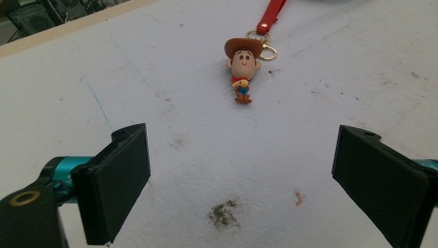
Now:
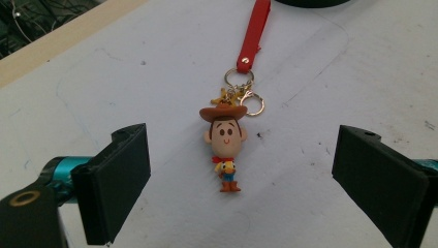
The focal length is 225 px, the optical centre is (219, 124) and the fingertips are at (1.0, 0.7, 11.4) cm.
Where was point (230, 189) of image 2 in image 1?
[243, 100]
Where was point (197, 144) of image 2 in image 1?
[219, 74]
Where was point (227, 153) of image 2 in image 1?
[244, 72]
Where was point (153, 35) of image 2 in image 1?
[191, 9]
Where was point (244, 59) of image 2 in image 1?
[263, 24]
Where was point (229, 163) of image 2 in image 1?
[244, 81]
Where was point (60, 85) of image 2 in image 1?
[114, 34]
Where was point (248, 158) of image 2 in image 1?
[260, 85]
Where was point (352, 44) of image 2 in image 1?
[354, 22]
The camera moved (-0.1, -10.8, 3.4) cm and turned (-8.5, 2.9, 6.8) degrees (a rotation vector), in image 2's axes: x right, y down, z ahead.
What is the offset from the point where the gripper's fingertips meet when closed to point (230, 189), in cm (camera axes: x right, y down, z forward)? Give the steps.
Same point in image 1: (243, 100)
Lens distortion: small
With the camera's turn undone = (243, 100) rotated by (8.5, -2.9, -6.8) degrees = (227, 64)
Disparity in y = 64 - 189 = -125 px
Pixels from centre = 64 - 124 = -60 px
Depth = (focal length * move down - pixels from centre * move ahead) / disparity = (225 * (-10.8) - (-60) * 3.4) / (-125) = (-2430 - (-204)) / (-125) = -2226 / (-125) = 17.8 cm
Right of the camera = (x - centre x) * depth / focal length = (230 - 219) * 17.8 / 225 = 0.9 cm
Down from the camera = (y - centre y) * depth / focal length = (189 - 124) * 17.8 / 225 = 5.1 cm
Offset = (right, down, depth) - fingertips = (0.9, 5.1, 17.8) - (1.0, 0.7, 11.4) = (-0.1, 4.4, 6.4) cm
If I closed now, would that point be between the fingertips? no
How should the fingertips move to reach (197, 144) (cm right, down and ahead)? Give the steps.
Same point in image 1: (219, 74)
Lens distortion: small
With the camera's turn undone = (219, 74) rotated by (8.5, -2.9, -6.8) degrees = (199, 39)
Disparity in y = 39 - 144 = -105 px
Pixels from centre = 39 - 124 = -85 px
Depth = (focal length * move down - pixels from centre * move ahead) / disparity = (225 * (-10.8) - (-85) * 3.4) / (-105) = (-2430 - (-289)) / (-105) = -2141 / (-105) = 20.4 cm
Right of the camera = (x - centre x) * depth / focal length = (197 - 219) * 20.4 / 225 = -2.0 cm
Down from the camera = (y - centre y) * depth / focal length = (144 - 124) * 20.4 / 225 = 1.8 cm
Offset = (right, down, depth) - fingertips = (-2.0, 1.8, 20.4) - (1.0, 0.7, 11.4) = (-3.0, 1.1, 9.0) cm
If I closed now, would that point be between the fingertips? no
